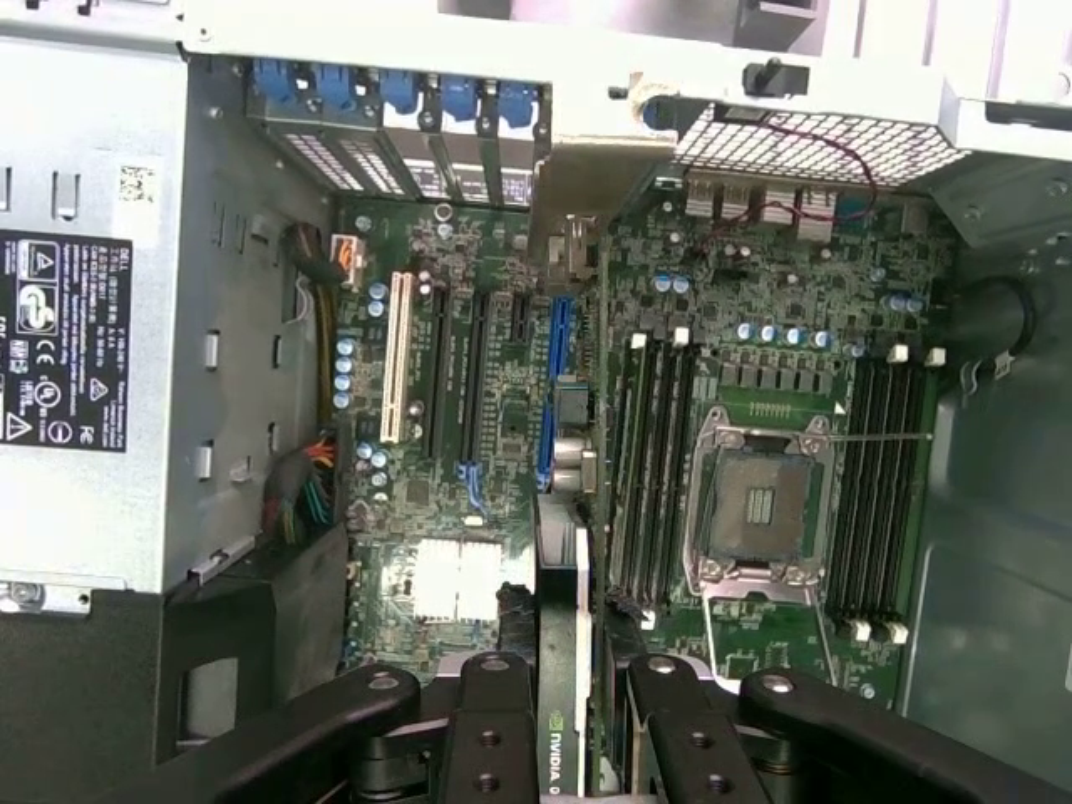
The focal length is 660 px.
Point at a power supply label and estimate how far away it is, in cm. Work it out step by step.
Pixel: (54, 334)
Opposite edges: (61, 448), (66, 235)
Span in the image = sqrt((66 - 61)^2 + (448 - 235)^2) = 213 px
Real span ≈ 6.4 cm
Depth = focal length * real span / span in the image = 660 * 6.4 / 213 = 19.8 cm
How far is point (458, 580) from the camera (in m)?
0.350
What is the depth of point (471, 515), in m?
0.350
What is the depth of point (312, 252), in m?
0.278
